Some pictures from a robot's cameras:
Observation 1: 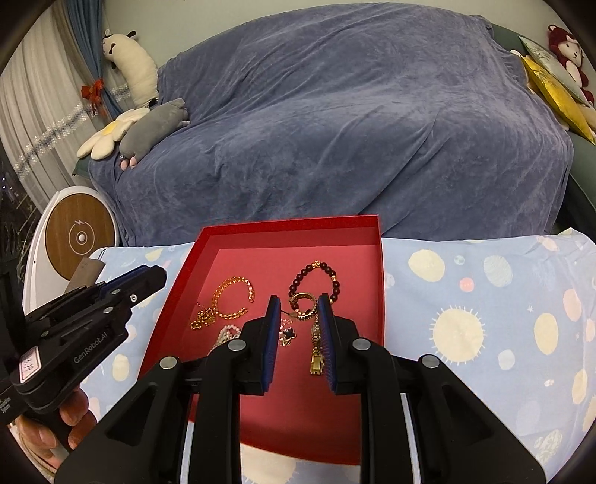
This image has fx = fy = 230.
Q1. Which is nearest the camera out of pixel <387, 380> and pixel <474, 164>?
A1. Pixel <387, 380>.

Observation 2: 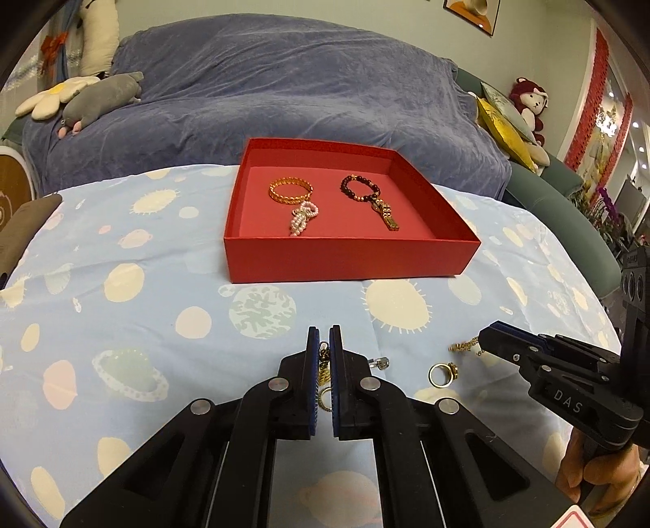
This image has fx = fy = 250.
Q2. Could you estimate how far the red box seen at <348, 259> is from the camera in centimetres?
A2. Approximately 20.8 cm.

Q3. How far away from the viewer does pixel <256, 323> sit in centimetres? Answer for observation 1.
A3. Approximately 9.3 cm.

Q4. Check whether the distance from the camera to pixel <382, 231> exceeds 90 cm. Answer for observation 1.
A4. Nope.

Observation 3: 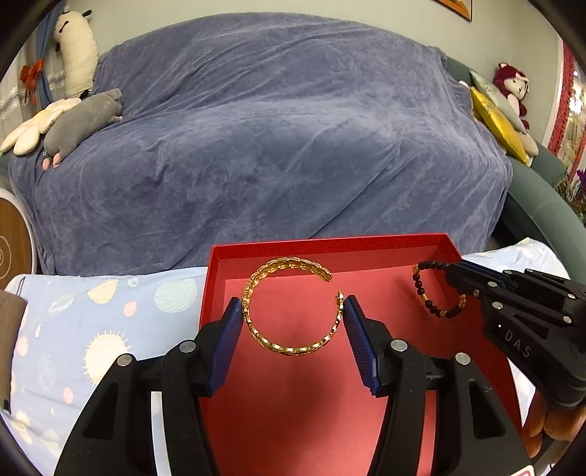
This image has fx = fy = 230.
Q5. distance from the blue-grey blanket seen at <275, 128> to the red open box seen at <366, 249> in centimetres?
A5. Approximately 47.9 cm.

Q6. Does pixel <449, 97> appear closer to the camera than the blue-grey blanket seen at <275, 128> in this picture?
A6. Nope.

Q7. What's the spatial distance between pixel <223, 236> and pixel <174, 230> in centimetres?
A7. Approximately 16.6 cm.

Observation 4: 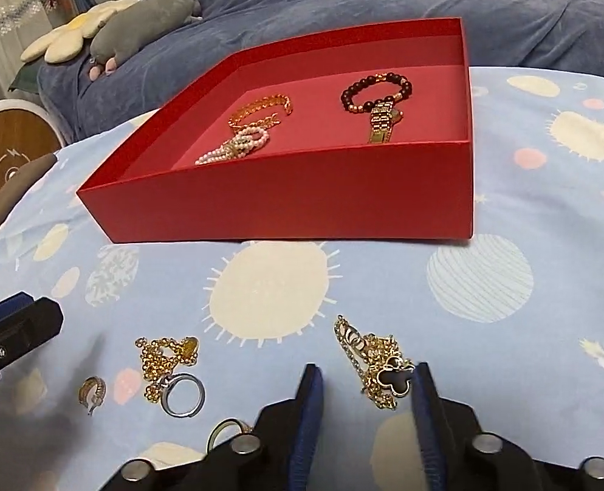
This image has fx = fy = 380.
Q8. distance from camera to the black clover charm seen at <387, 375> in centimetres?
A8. Approximately 12.7 cm.

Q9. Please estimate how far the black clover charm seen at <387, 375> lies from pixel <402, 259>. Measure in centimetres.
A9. Approximately 5.7 cm.

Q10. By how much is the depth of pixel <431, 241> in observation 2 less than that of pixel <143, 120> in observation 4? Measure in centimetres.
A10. 23.4 cm.

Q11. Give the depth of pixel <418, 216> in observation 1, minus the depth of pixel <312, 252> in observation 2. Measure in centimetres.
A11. 45.0 cm.

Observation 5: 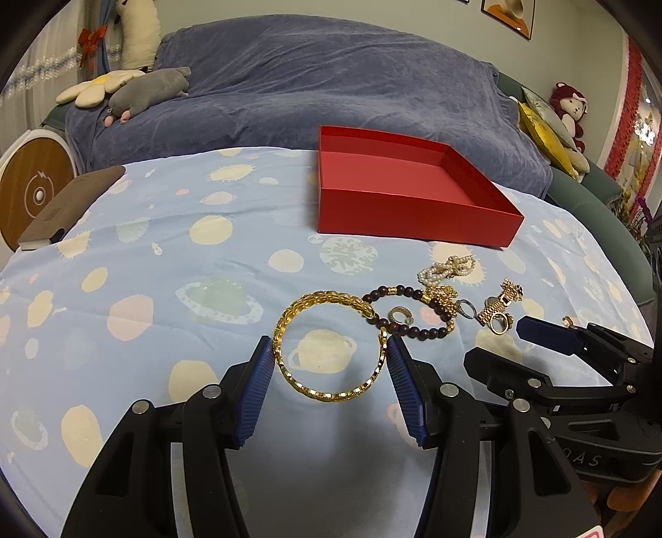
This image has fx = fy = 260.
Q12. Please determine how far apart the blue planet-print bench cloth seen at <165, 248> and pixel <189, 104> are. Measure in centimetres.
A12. Approximately 90.2 cm.

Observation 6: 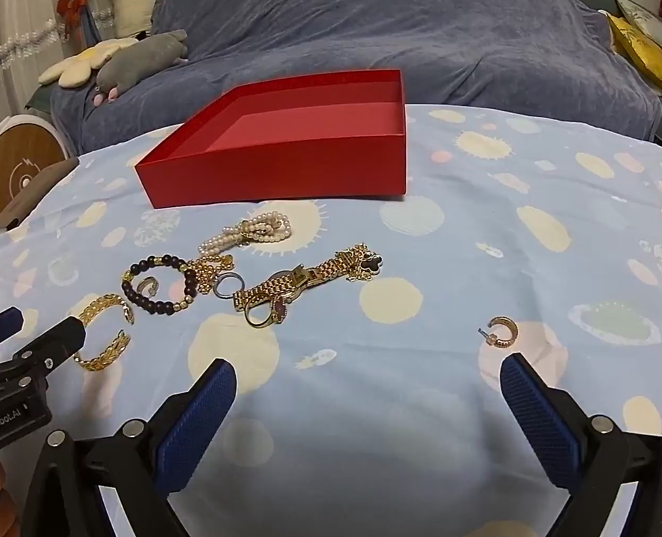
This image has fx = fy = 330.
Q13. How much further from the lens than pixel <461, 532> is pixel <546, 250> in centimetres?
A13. Approximately 9.8 cm.

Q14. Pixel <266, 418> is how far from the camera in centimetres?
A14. Approximately 13.8 cm.

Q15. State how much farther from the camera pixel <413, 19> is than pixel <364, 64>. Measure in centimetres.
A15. Approximately 16.1 cm.

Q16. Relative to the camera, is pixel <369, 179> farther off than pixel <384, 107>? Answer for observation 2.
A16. Nope.

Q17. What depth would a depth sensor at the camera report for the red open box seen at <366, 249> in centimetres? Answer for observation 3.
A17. Approximately 21.2 cm.

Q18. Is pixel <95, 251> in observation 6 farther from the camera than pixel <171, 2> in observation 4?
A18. Nope.

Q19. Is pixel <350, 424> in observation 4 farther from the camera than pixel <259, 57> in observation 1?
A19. Nope.

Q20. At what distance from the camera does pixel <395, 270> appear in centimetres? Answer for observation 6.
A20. Approximately 19.4 cm.

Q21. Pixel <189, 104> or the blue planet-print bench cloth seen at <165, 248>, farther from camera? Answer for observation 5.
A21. Pixel <189, 104>.

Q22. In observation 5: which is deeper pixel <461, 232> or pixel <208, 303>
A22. Pixel <461, 232>.

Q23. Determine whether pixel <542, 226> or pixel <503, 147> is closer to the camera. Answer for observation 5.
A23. Pixel <542, 226>.

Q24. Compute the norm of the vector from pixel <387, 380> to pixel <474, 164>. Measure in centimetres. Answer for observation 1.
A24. Approximately 73.5 cm.

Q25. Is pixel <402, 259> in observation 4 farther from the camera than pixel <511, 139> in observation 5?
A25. Nope.

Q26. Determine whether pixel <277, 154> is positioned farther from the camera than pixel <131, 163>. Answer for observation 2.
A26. Nope.

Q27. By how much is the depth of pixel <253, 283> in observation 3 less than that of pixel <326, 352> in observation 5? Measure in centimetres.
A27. 2.9 cm.

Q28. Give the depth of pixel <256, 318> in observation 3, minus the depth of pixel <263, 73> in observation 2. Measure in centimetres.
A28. -62.7 cm.

